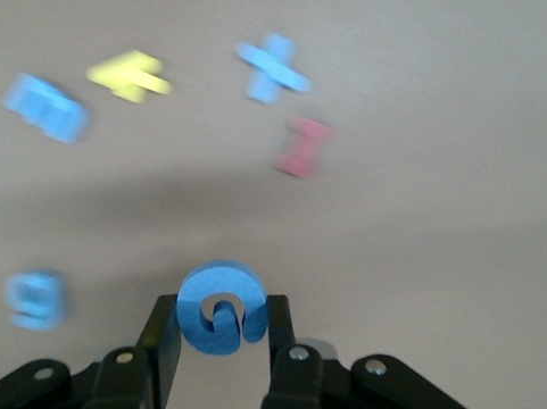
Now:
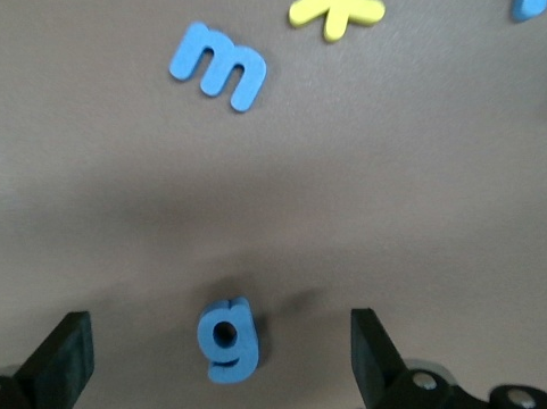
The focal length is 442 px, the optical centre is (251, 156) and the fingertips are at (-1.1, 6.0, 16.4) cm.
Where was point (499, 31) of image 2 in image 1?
[244, 108]
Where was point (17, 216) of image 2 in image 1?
out of view
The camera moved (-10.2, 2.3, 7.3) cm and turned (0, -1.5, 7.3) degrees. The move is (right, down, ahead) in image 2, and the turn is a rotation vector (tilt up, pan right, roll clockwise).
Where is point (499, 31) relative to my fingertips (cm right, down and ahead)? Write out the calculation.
Same point in image 1: (244, 108)
Lens distortion: small
With the camera's turn undone = (244, 108) rotated by (0, 1.5, -7.3) degrees = (250, 109)
Disparity in x = 250 - 499 = -249 px
Pixels from centre = 250 - 251 = -1 px
Depth = (focal length * move right - pixels from centre * move ahead) / disparity = (442 * (-10.2) - (-1) * 7.3) / (-249) = (-4508.4 - (-7.3)) / (-249) = -4501.1 / (-249) = 18.1 cm
Right of the camera ~ 10.3 cm
Down from the camera ~ -5.2 cm
From the fingertips = (right, down, depth) - fingertips = (10.3, -5.2, 18.1) - (-1.1, 6.0, 16.4) = (11.4, -11.2, 1.7) cm
Between the fingers? no
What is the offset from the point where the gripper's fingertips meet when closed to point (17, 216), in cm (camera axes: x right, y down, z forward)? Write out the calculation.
Same point in image 1: out of view, so can't triangulate
Estimated depth ~ 18.9 cm
Right of the camera = (x - centre x) * depth / focal length = (17 - 251) * 18.9 / 442 = -10.0 cm
Down from the camera = (y - centre y) * depth / focal length = (216 - 156) * 18.9 / 442 = 2.6 cm
From the fingertips = (right, down, depth) - fingertips = (-10.0, 2.6, 18.9) - (-1.1, 6.0, 16.4) = (-8.9, -3.4, 2.5) cm
Between the fingers? no
